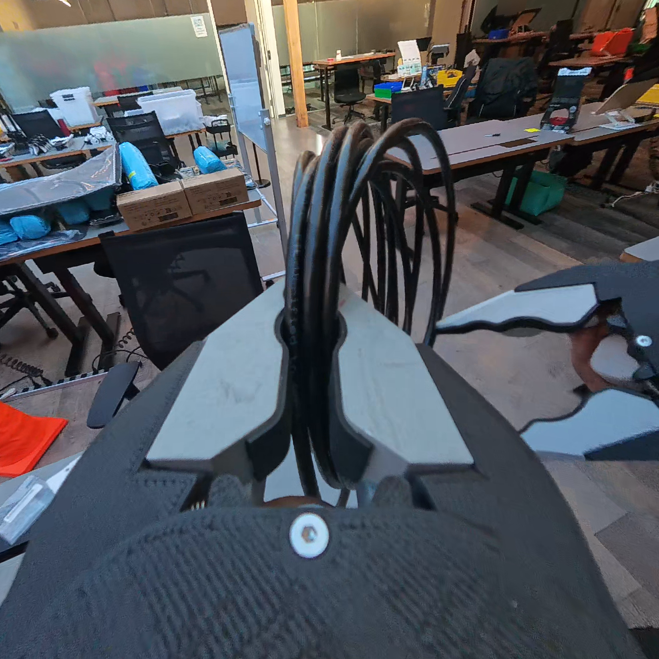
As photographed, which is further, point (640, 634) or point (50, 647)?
point (640, 634)

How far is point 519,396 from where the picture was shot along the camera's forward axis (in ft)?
5.468

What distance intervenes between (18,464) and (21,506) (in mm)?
1174

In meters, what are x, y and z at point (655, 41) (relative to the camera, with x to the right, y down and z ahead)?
(4.467, -3.990, 4.437)

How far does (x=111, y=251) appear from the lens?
926 mm

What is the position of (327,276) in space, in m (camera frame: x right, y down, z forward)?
(-0.001, -0.018, 0.102)

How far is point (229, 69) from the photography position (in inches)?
82.76

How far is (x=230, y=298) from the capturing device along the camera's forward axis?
106.1 centimetres

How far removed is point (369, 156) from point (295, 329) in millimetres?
63

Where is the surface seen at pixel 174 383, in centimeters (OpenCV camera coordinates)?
(-3.9, 1.3, 8.0)

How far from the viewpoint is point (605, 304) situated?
0.201m

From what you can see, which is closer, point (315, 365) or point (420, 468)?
point (420, 468)

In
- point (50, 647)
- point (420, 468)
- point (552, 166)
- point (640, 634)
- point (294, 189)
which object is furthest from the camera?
point (552, 166)

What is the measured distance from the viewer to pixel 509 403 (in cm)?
164.3

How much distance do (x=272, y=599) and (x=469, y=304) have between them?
2.316m

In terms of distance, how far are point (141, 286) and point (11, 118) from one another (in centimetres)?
426.4

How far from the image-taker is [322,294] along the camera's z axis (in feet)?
0.337

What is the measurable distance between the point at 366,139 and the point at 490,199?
373.0 centimetres

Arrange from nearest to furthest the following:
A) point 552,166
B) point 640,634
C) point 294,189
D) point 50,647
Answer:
point 50,647 → point 294,189 → point 640,634 → point 552,166

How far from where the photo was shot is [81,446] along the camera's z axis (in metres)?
1.569

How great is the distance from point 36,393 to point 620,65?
7.471m

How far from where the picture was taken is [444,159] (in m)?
0.180

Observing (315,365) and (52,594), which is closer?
(52,594)
